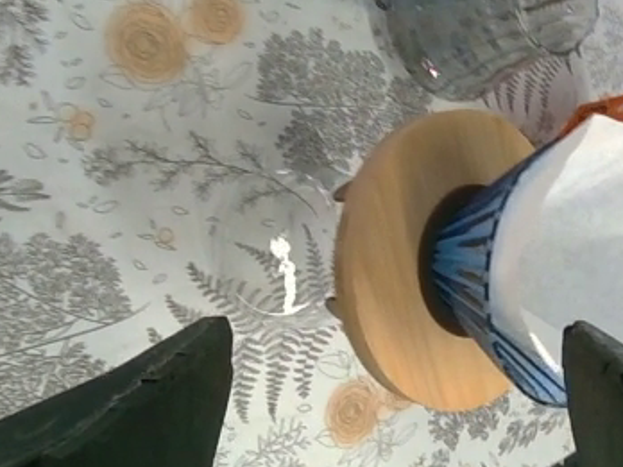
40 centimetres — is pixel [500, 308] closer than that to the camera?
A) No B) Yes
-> B
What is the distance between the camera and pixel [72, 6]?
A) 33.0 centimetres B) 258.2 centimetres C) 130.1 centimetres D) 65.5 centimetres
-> A
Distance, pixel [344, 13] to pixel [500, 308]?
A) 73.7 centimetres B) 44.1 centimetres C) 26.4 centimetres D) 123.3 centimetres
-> C
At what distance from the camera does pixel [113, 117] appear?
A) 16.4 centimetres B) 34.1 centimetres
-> B
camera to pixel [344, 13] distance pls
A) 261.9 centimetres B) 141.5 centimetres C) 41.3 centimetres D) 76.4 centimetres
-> C
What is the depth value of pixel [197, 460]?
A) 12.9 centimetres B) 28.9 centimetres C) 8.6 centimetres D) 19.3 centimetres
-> A
